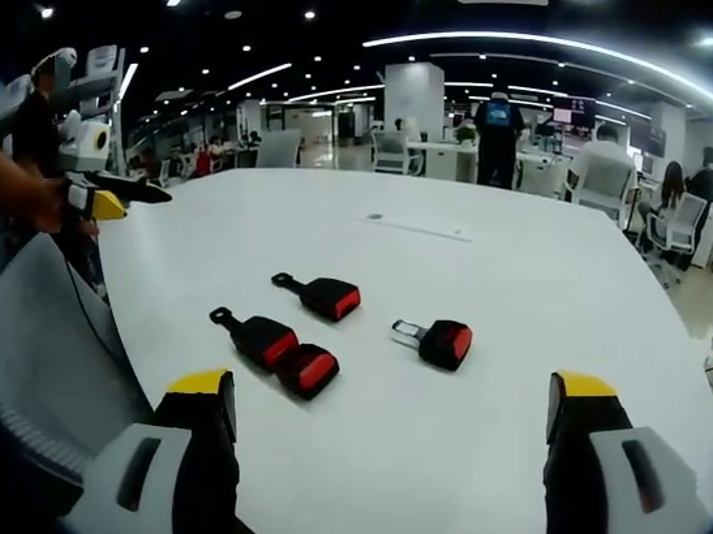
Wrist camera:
> depth from camera for point (563, 59)
A) 2.8 m
B) 1.3 m
A
> depth from camera for point (518, 60)
A) 6.7 m
B) 3.5 m
B
> depth from camera for point (471, 39)
A) 5.9 m
B) 1.1 m
C) 3.4 m
D) 1.9 m
C
> depth from camera for point (497, 55)
A) 1.0 m
B) 3.5 m
C) 0.5 m
D) 1.9 m
B
> depth from camera for point (304, 201)
A) 1.8 m
B) 0.9 m
B
